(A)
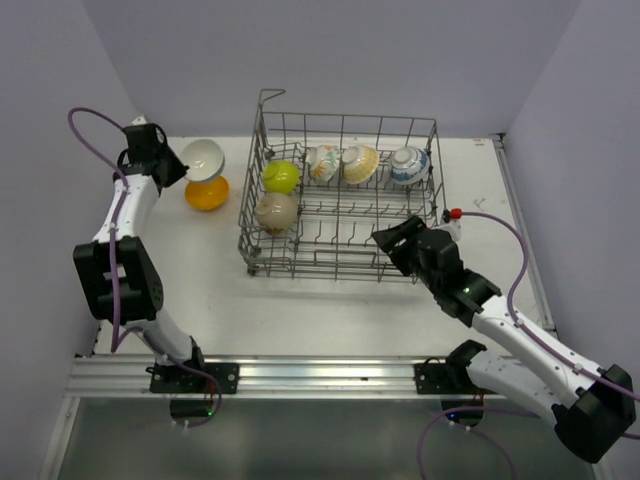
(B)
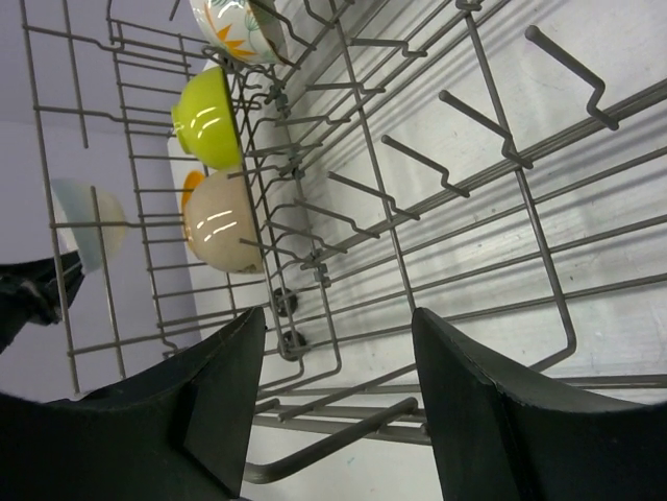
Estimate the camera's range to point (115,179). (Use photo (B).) Approximately 79.9 cm
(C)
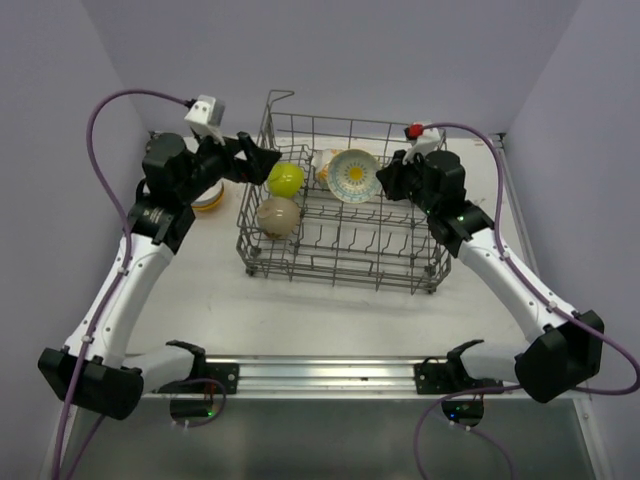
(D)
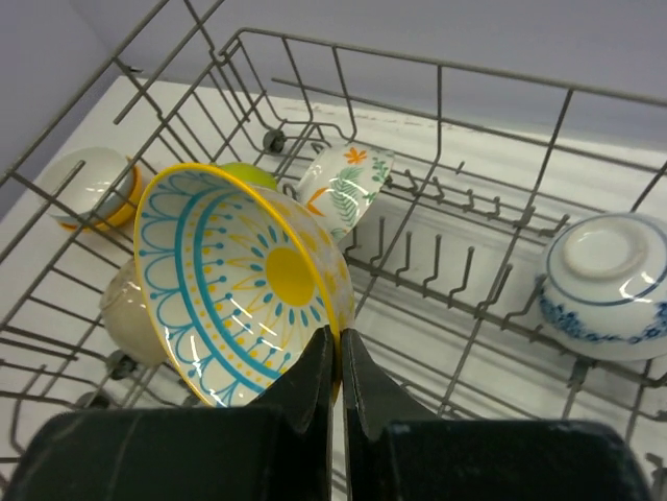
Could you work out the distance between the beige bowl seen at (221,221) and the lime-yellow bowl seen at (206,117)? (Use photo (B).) Approximately 10.7 cm
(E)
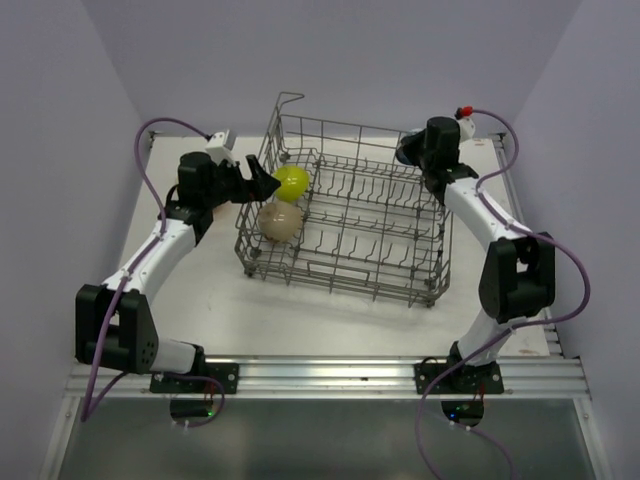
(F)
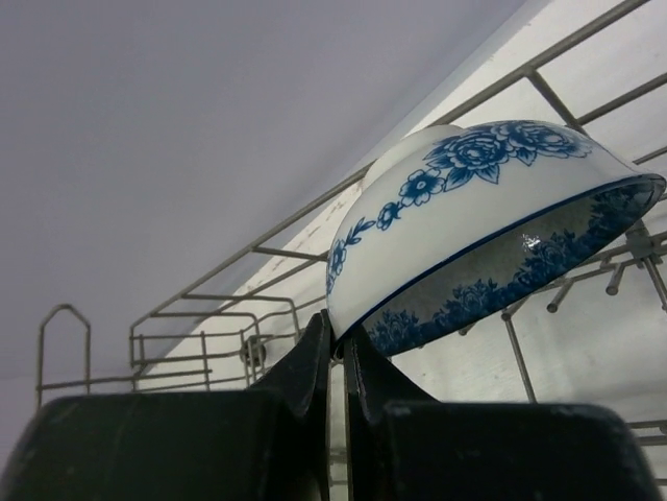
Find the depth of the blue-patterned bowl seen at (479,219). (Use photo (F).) Approximately 9.4 cm
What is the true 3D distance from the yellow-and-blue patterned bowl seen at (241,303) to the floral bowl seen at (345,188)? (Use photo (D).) Approximately 16.6 cm
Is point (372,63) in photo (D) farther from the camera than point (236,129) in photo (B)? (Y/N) Y
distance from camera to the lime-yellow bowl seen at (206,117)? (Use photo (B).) Approximately 39.4 cm
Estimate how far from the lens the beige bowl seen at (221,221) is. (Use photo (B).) Approximately 37.2 cm
